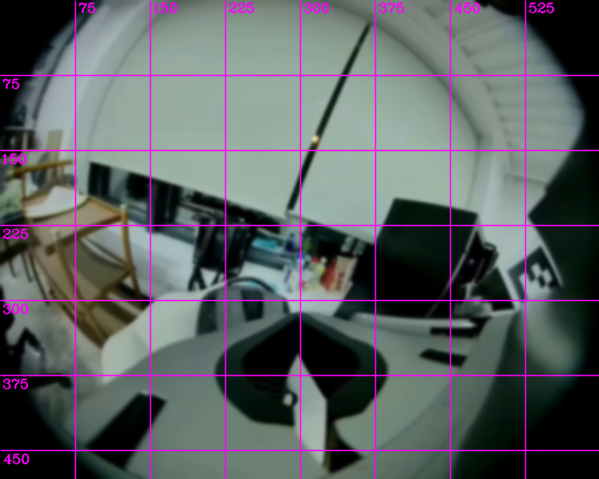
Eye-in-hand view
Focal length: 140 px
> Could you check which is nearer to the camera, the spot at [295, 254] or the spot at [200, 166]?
The spot at [200, 166]
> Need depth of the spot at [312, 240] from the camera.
121.0 cm
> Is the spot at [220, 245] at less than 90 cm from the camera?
Yep
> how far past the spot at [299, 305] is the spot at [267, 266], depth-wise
22.0 cm
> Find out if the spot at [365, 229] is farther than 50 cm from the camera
Yep
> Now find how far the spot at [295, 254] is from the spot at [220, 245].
67.3 cm
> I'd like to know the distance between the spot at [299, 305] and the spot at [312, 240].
63.0 cm
